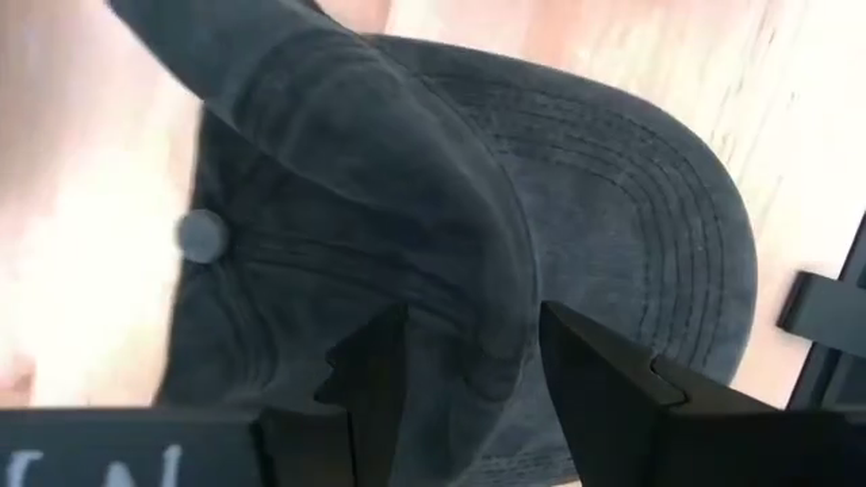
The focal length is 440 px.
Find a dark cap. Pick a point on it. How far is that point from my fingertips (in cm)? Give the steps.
Where the fingertips would meet: at (477, 323), depth: about 11.0 cm
Dark cap: at (430, 176), depth: about 13.1 cm
Forward = object depth - fingertip depth = 13.1 - 11.0 = 2.1 cm
Right of the fingertips: about -1.2 cm
Down from the fingertips: about -4.0 cm
Total distance = sqrt(forward^2 + right^2 + down^2) = sqrt(2.1^2 + (-1.2)^2 + (-4.0)^2) = 4.7 cm
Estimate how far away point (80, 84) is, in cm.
14.7
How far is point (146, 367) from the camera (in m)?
0.17
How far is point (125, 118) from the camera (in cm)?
15.1
